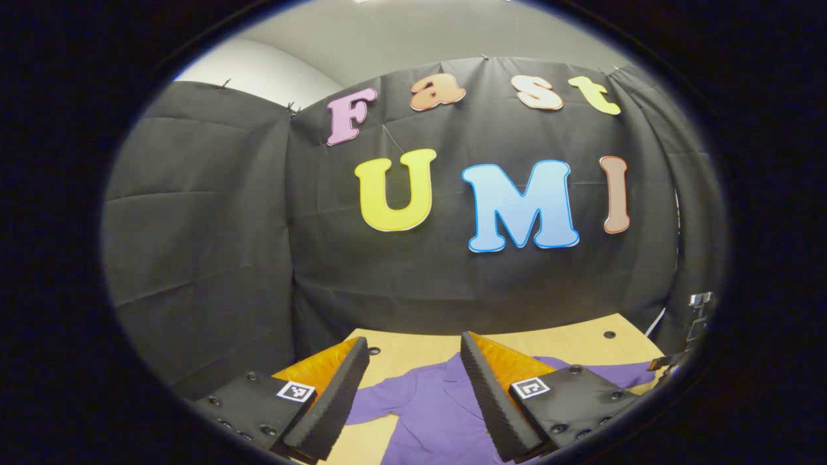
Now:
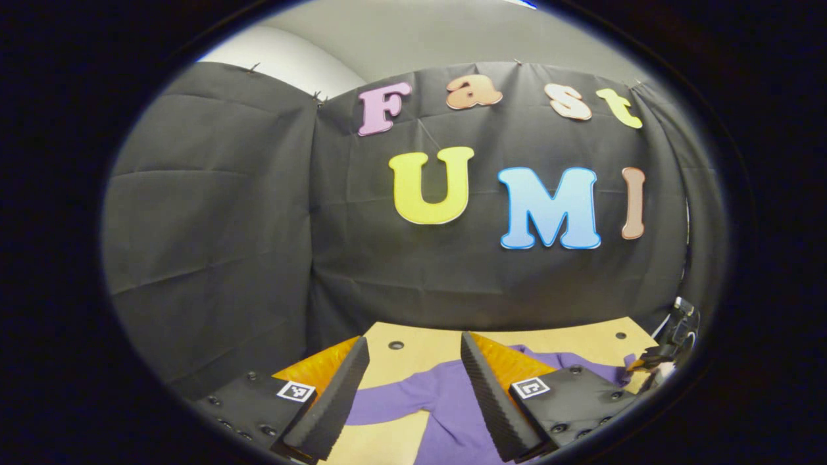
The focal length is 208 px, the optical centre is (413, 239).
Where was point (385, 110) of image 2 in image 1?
[352, 118]
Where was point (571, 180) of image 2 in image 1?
[542, 174]
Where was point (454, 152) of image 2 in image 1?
[417, 155]
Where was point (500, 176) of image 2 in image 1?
[464, 176]
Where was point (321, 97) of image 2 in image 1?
[294, 108]
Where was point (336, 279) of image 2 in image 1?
[315, 289]
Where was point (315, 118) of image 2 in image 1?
[288, 129]
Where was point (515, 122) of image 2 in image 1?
[480, 118]
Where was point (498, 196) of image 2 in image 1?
[464, 197]
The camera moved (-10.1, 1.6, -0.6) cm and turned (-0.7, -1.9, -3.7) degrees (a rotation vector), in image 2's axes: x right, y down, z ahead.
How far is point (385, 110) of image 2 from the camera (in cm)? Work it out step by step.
Same point in image 1: (352, 118)
Lens distortion: too large to triangulate
Depth by eye ~ 92.8 cm
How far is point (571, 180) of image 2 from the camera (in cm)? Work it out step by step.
Same point in image 1: (542, 174)
Lens distortion: too large to triangulate
Depth by eye ~ 58.3 cm
